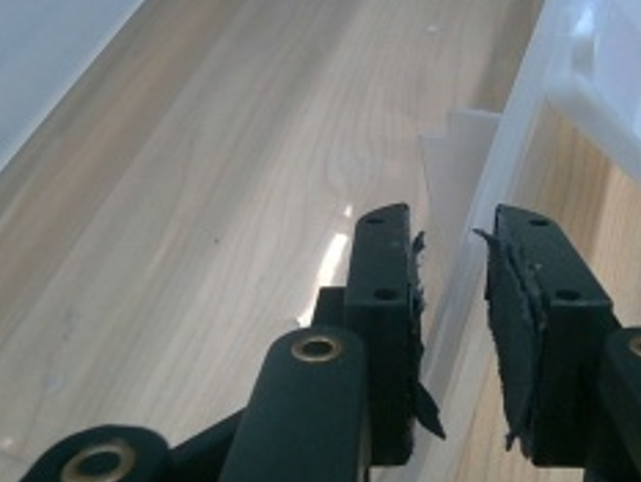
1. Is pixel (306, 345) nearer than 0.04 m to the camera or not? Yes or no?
No.
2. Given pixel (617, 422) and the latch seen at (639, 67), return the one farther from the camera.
The latch seen at (639, 67).
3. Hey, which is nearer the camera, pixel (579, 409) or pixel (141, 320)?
Pixel (579, 409).
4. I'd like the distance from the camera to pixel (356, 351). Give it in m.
0.076 m.
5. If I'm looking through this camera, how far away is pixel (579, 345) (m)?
0.076 m.
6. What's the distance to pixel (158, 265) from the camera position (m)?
0.246 m.
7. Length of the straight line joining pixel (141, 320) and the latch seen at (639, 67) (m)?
0.188 m.
